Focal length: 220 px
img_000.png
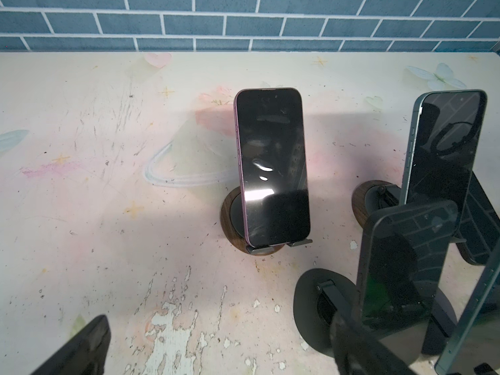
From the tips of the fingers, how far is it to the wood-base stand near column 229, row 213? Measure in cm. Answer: 19.8 cm.
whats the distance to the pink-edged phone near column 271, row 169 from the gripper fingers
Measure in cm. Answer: 16.0 cm.
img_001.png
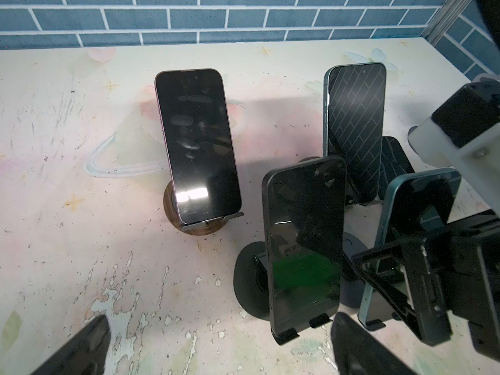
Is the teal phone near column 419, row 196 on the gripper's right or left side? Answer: Right.
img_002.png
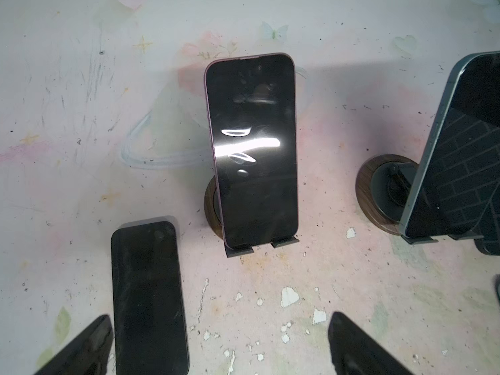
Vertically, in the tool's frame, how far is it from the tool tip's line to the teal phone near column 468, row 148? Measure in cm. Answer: Up by 3.9 cm.
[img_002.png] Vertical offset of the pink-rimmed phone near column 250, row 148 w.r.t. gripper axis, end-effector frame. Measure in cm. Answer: Up by 3.6 cm.
